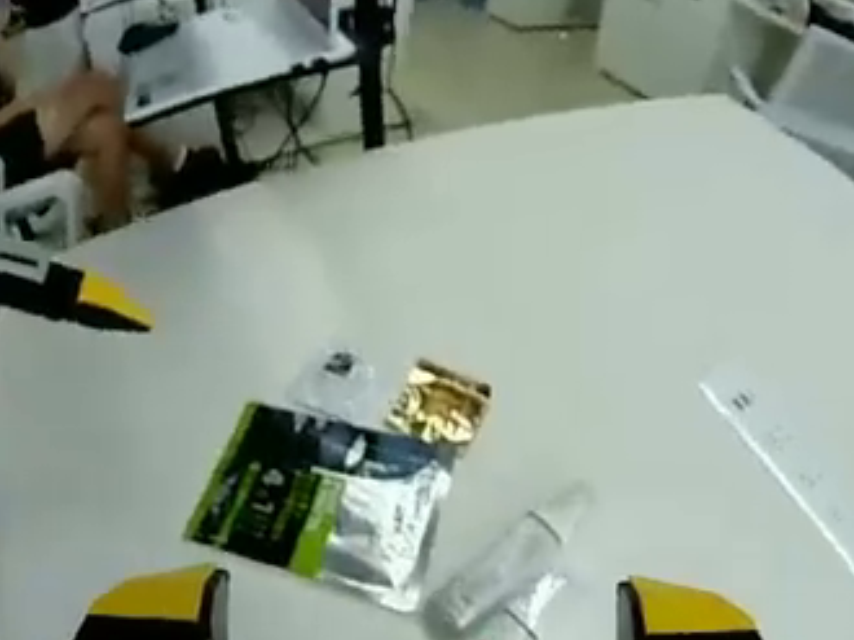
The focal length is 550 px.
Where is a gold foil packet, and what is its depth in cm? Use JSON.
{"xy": [441, 405], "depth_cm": 39.4}
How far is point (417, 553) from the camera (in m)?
0.316
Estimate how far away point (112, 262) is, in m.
0.507
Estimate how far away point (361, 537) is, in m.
0.320
